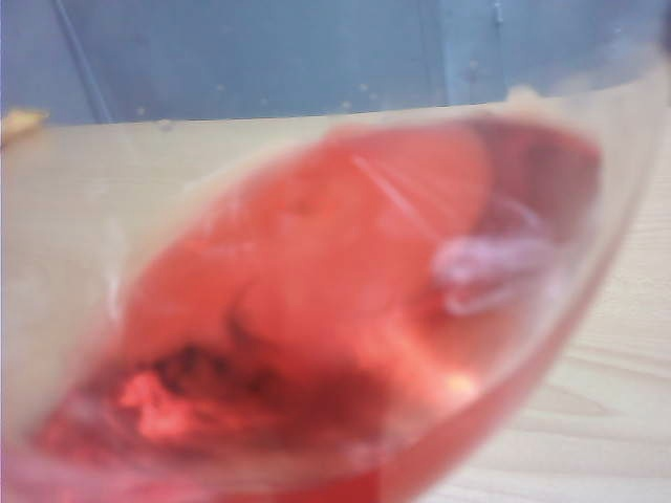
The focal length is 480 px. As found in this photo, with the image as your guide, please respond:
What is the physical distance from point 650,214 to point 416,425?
0.21m

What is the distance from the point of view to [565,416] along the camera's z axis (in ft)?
0.60

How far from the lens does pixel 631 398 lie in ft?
0.60

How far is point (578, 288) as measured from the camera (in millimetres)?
245

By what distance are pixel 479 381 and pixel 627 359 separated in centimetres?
6.4

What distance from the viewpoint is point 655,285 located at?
236 mm

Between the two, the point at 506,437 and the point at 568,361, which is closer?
the point at 506,437

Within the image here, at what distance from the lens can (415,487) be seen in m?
0.17

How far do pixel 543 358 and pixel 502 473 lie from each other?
6.0 cm

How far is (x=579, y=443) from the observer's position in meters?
0.17

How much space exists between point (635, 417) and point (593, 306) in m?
0.07

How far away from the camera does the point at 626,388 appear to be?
18.8cm

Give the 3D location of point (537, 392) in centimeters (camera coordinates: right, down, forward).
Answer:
(7.9, 5.8, 19.4)

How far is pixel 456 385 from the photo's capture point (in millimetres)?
193

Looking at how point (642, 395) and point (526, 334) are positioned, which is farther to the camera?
point (526, 334)

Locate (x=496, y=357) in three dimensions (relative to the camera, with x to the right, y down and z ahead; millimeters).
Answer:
(65, 45, 201)
